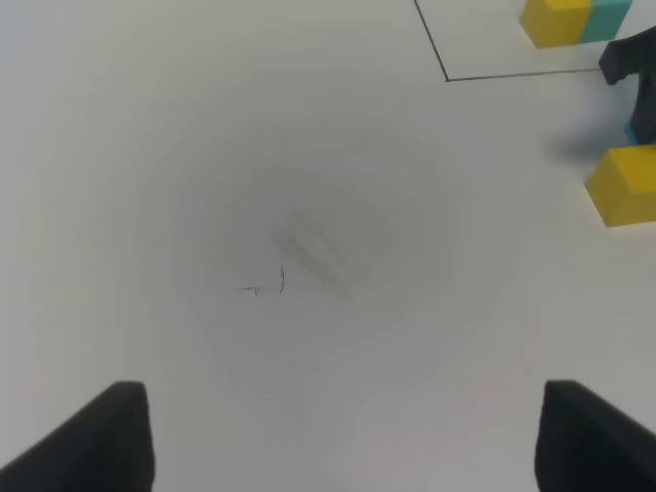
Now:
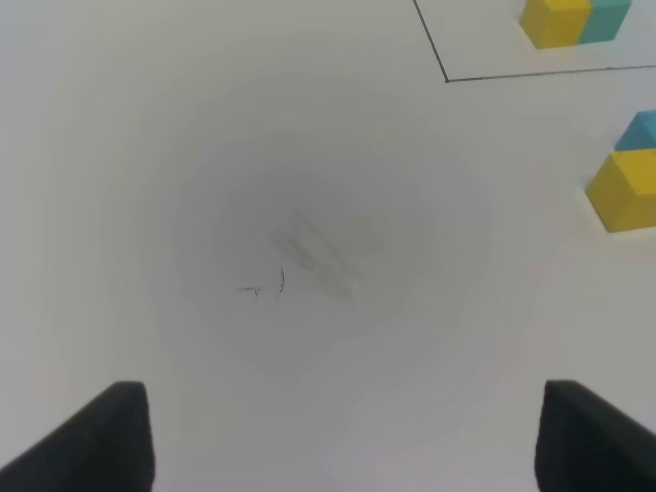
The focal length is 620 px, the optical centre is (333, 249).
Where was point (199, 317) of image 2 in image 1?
[200, 317]
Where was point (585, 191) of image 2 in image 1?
[586, 187]
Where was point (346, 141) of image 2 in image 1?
[347, 142]
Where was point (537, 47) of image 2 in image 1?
[537, 47]
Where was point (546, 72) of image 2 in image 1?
[546, 71]
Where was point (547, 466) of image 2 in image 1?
on the gripper
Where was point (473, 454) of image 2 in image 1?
[472, 453]
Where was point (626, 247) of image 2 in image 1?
[626, 246]
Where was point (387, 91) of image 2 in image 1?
[387, 91]
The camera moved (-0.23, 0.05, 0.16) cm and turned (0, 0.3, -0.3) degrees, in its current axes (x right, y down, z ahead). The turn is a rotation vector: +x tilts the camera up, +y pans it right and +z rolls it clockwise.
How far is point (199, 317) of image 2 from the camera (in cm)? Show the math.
Same point in image 1: (200, 317)
Lens distortion: small
Without the rotation = (200, 317) rotated by (0, -0.3, 0.3) degrees = (196, 316)
Disparity in x = 196 - 199 = -3 px, too small to triangulate
Depth ≈ 37.8 cm
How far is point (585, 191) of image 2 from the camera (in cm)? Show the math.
Same point in image 1: (586, 187)
Lens distortion: small
Without the rotation = (586, 187) rotated by (0, -0.3, 0.3) degrees = (583, 188)
Disparity in y = 188 - 191 = -3 px, too small to triangulate
Depth ≈ 46.0 cm
